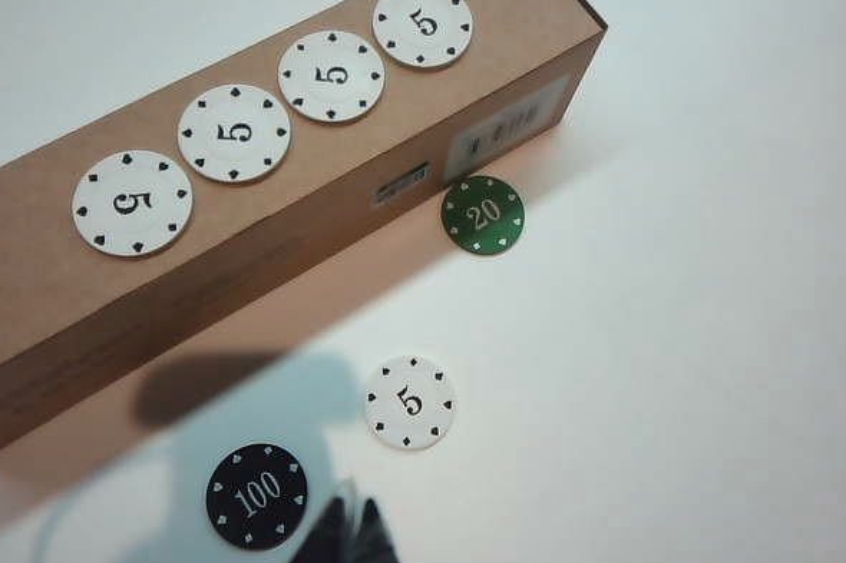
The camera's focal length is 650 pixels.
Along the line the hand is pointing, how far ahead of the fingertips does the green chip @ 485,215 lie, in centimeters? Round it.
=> Around 21 cm.
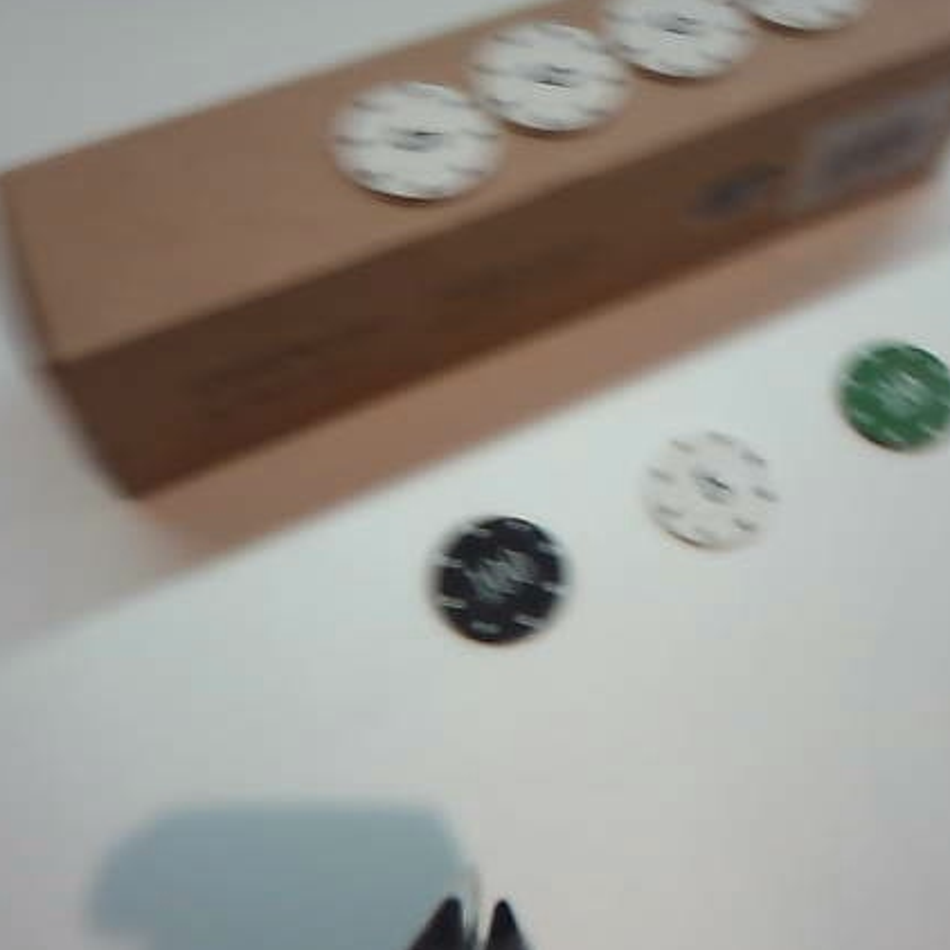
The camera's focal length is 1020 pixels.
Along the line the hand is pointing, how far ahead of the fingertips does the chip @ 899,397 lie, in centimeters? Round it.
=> Around 24 cm.
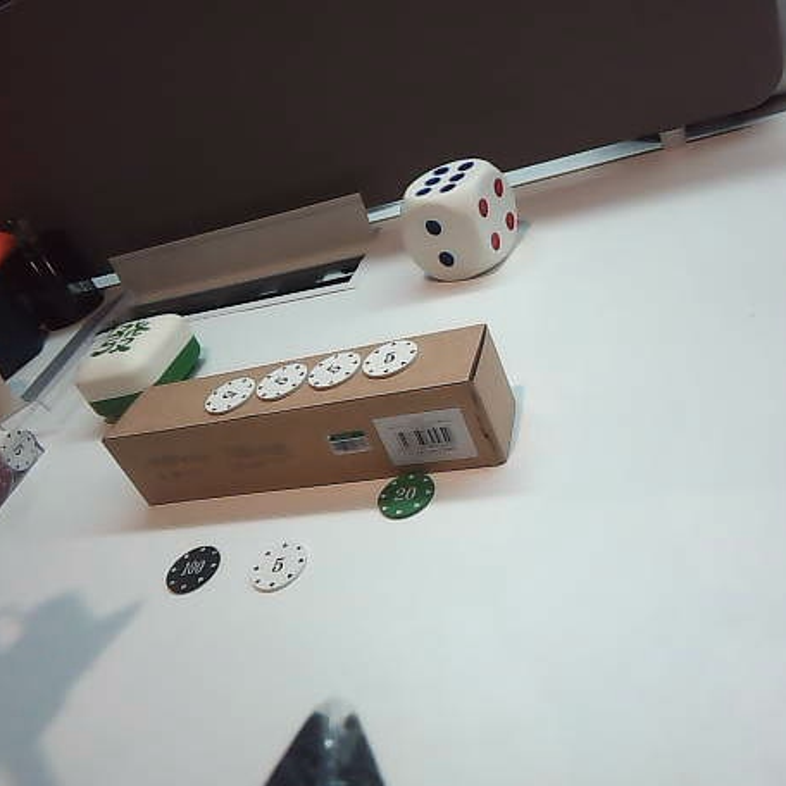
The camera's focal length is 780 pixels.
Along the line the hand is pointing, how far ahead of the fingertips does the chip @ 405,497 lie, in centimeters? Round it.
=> Around 34 cm.
